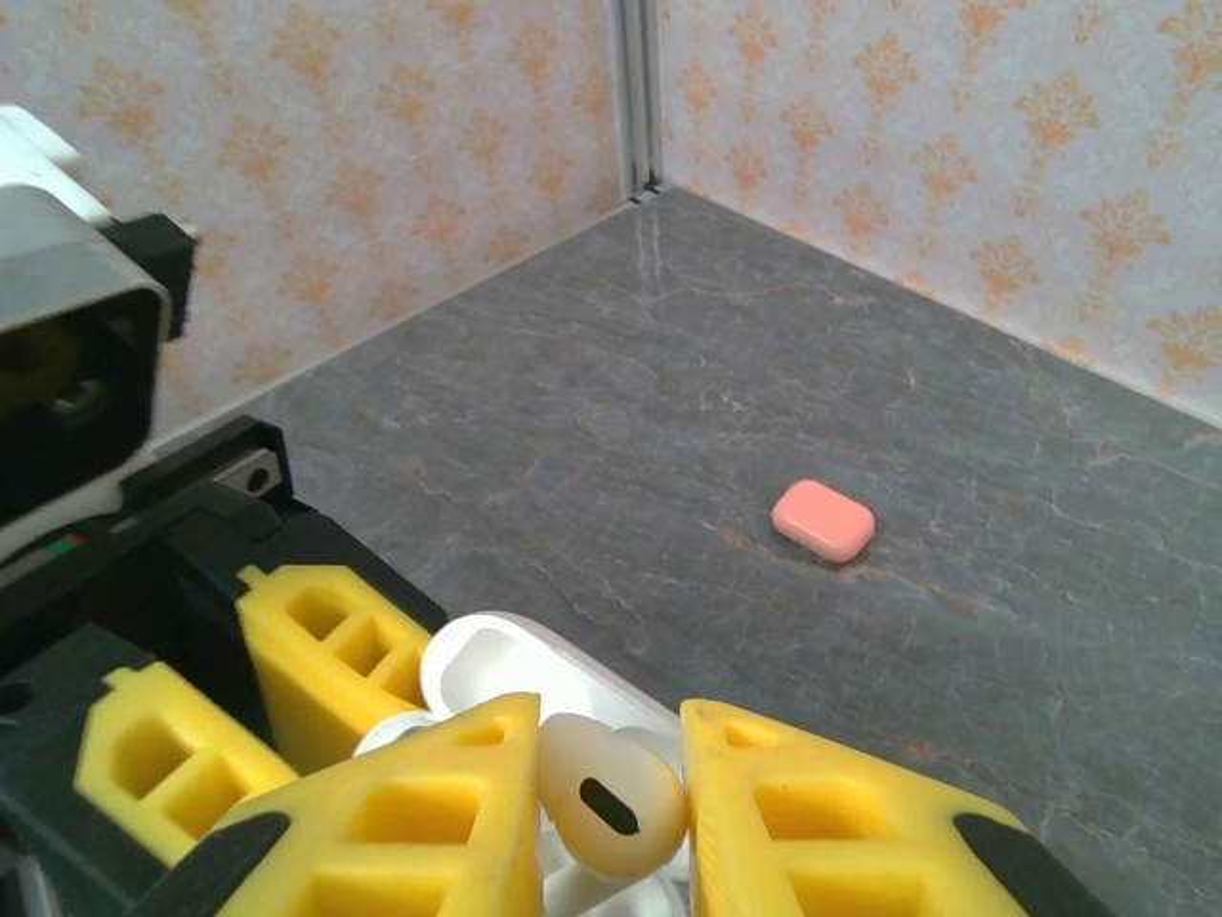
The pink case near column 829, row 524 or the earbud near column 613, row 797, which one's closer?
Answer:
earbud
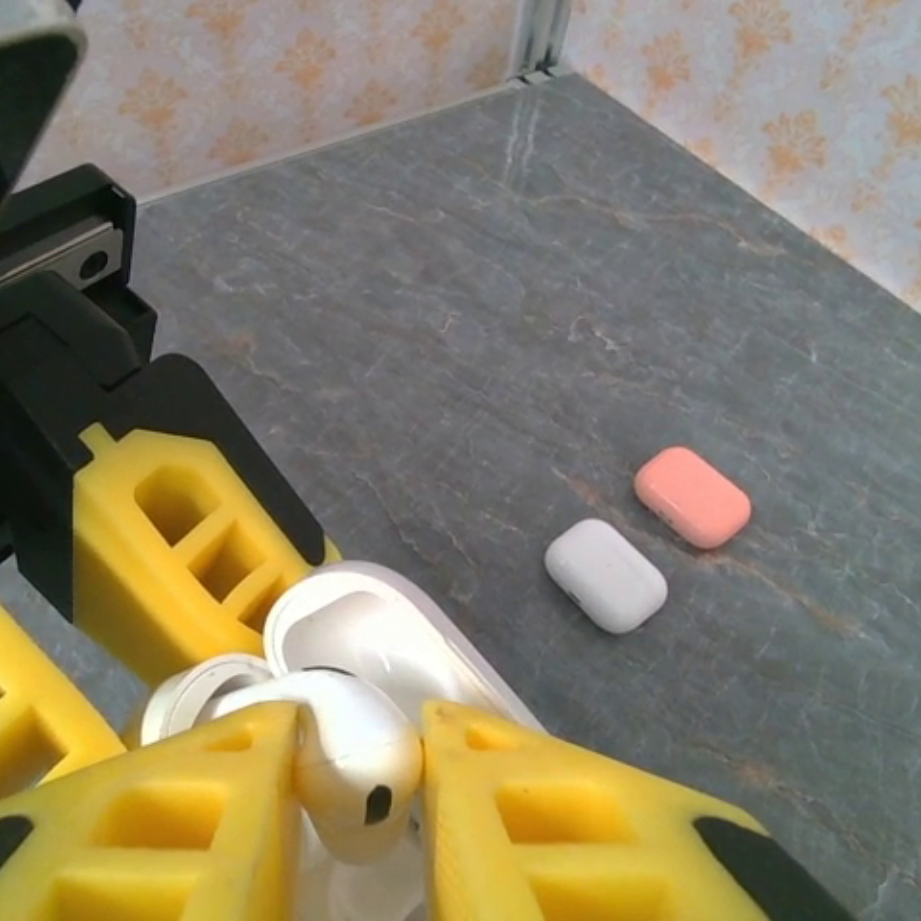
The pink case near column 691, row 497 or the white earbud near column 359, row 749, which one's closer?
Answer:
white earbud
